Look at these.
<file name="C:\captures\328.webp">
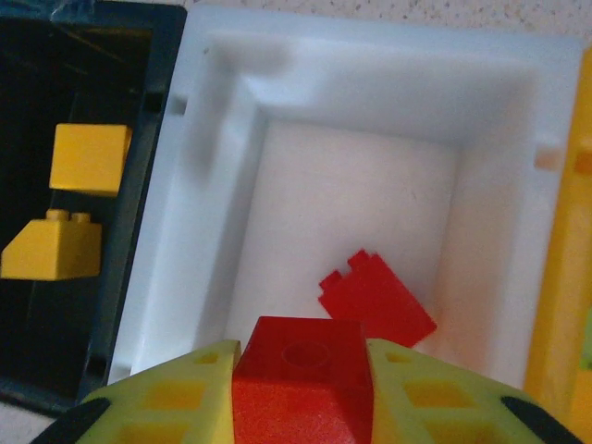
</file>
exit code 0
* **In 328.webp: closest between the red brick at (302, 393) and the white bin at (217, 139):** The red brick
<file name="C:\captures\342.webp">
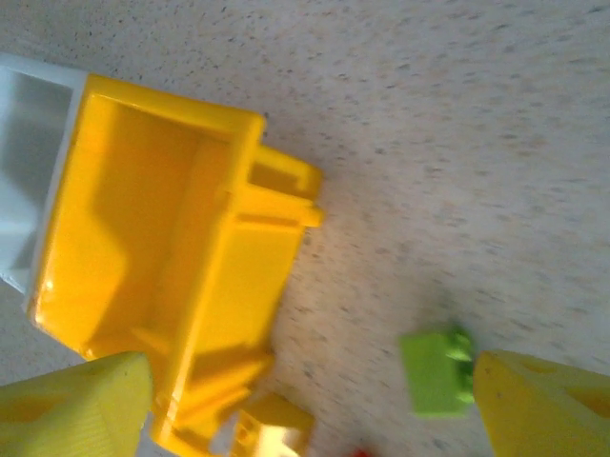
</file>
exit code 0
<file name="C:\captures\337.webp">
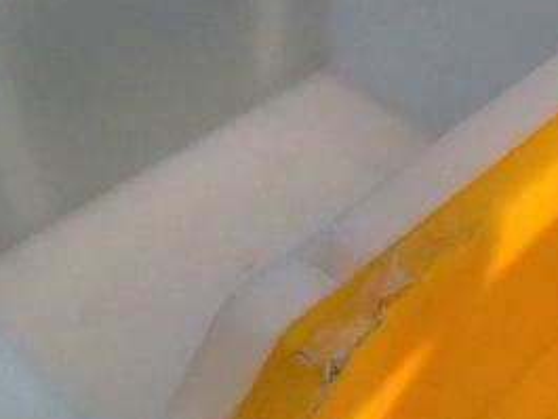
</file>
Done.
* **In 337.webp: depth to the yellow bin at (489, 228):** 12.8 cm
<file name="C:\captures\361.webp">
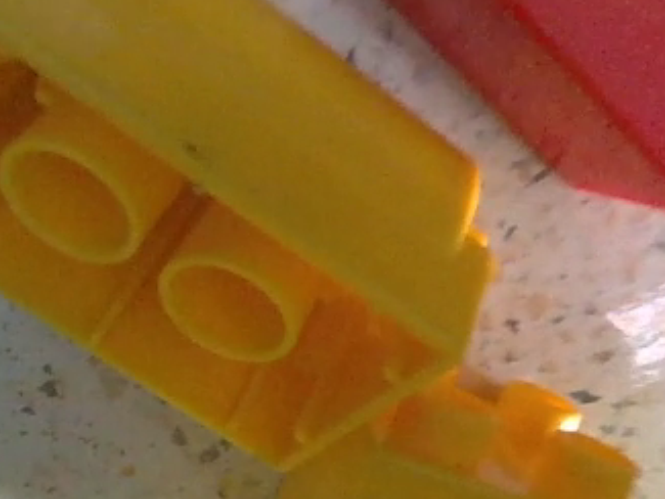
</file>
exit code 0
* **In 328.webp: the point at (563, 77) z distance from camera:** 9.9 cm
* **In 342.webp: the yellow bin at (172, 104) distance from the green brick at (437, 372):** 15.5 cm
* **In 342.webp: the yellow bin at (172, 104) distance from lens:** 16.0 cm
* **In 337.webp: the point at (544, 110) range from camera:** 14.7 cm
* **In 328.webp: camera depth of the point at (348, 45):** 11.1 cm
